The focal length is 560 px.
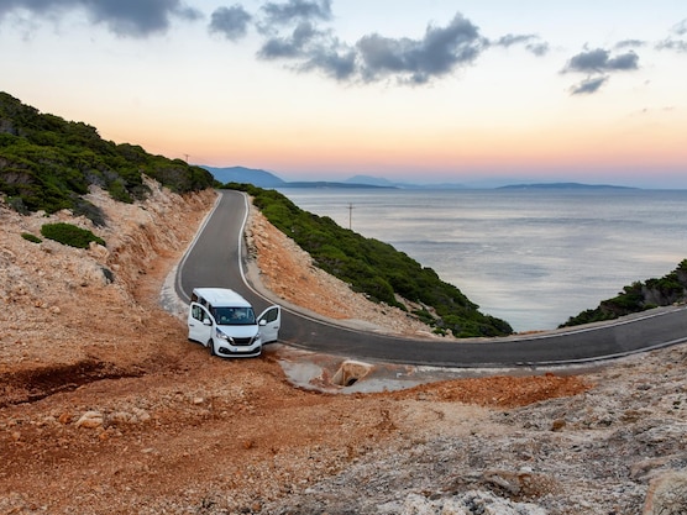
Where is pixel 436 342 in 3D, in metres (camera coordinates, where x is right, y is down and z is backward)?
(3.48, 3.19, -20.92)

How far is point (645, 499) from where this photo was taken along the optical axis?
6.23 metres

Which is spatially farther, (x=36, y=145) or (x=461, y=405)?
(x=36, y=145)

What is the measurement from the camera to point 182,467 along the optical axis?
9.40 m

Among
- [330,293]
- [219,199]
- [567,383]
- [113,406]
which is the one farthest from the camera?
[219,199]

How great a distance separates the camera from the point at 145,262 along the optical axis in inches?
1245

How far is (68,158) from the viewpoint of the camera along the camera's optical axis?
39.3 metres

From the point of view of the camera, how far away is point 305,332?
70.1 feet

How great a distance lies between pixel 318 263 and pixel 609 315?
20297mm

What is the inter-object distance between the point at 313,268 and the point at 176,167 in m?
29.9

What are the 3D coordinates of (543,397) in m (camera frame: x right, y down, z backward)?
(4.96, 3.47, -14.01)

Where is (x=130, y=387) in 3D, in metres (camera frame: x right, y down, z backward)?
(-5.20, 3.17, -13.46)

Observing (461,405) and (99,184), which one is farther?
(99,184)

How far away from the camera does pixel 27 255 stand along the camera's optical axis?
853 inches

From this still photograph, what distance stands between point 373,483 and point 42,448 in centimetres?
588

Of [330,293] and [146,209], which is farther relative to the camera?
[146,209]

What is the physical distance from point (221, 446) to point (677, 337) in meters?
18.6

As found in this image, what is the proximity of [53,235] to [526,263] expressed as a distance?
61.1m

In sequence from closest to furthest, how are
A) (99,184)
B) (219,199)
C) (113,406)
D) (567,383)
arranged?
(113,406)
(567,383)
(99,184)
(219,199)

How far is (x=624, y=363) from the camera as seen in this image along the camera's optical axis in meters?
18.4

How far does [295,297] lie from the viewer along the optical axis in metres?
28.3

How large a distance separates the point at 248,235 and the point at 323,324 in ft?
67.8

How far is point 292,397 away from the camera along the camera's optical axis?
14.5m
